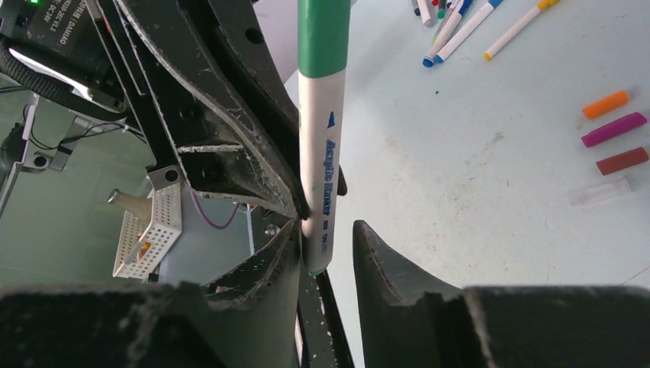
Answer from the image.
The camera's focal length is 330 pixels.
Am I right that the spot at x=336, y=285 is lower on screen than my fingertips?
yes

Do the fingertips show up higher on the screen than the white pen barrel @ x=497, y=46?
no

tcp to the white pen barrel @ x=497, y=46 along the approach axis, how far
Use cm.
29.3

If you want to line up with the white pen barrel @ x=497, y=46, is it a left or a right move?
right

